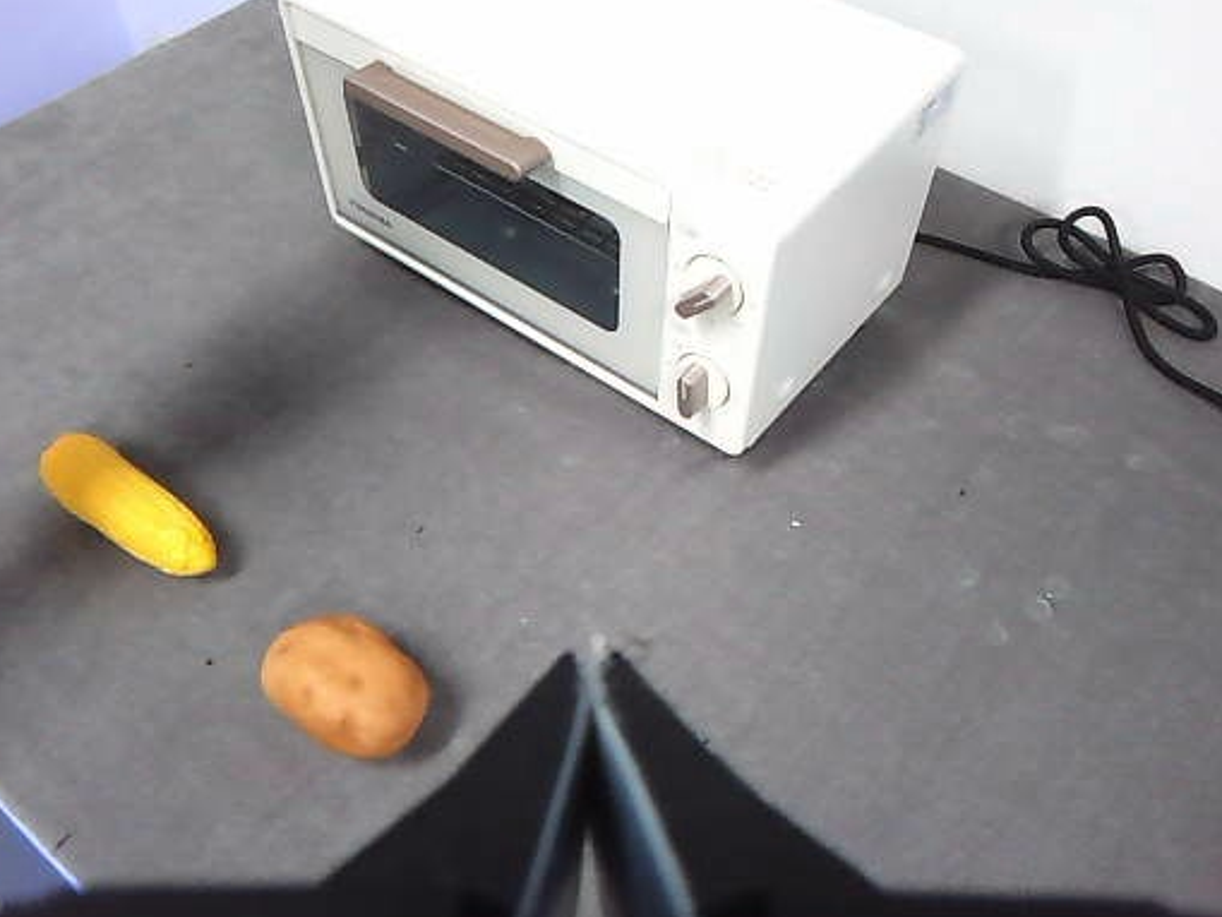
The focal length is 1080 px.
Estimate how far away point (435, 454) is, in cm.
70.1
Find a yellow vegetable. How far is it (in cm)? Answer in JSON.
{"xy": [123, 502], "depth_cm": 63.2}
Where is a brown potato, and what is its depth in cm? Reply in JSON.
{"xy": [349, 687], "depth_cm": 54.3}
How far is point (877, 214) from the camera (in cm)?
64.1
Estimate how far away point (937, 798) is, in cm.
56.5
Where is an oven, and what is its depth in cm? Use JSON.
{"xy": [623, 164], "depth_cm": 56.9}
